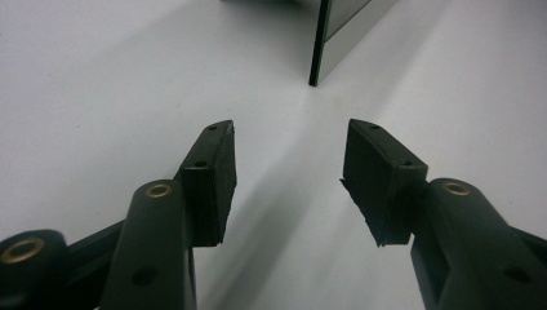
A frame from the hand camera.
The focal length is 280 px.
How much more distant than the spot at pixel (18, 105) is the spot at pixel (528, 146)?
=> 59 mm
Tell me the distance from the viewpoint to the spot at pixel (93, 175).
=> 118 mm
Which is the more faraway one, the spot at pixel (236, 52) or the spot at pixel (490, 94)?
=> the spot at pixel (490, 94)
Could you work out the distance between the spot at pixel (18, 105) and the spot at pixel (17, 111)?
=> 4 mm
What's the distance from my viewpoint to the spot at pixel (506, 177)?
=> 168 mm
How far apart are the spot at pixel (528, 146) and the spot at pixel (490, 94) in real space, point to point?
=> 43 mm
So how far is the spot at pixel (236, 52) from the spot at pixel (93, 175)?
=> 102 mm
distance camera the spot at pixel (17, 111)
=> 124 mm
